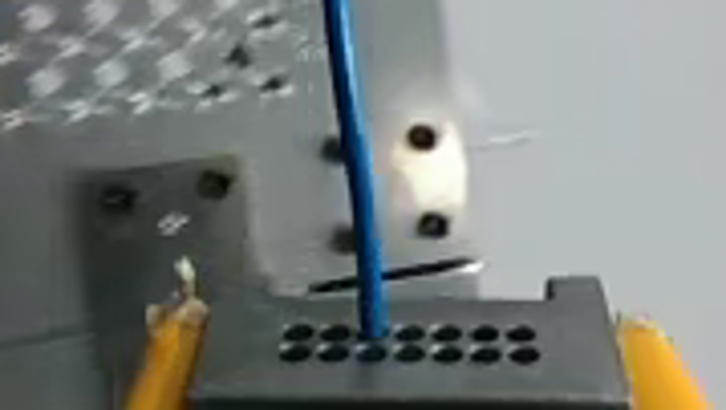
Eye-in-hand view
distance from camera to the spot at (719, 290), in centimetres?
46.8

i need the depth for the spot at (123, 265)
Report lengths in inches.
15.3

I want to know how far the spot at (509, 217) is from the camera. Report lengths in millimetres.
443

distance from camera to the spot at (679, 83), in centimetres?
45.5

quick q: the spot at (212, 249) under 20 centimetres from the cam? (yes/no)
no

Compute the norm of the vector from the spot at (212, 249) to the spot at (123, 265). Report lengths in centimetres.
2.8

